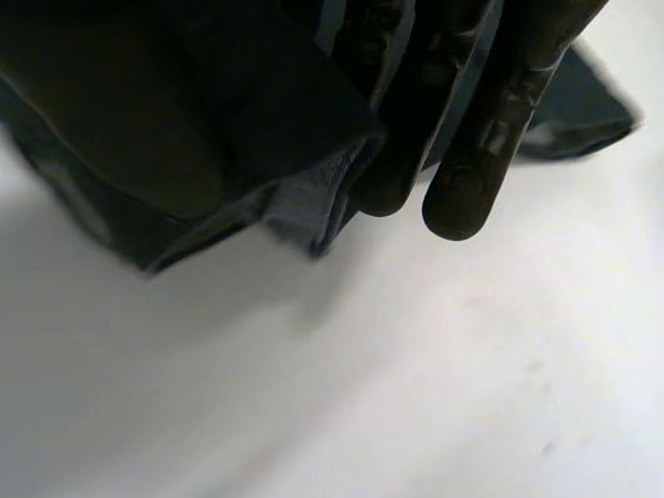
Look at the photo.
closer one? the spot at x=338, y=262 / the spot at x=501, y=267 The spot at x=338, y=262.
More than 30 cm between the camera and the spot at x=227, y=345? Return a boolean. False
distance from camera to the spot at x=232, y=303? 16.8 cm.
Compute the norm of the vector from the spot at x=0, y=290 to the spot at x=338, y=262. 11.5 cm.
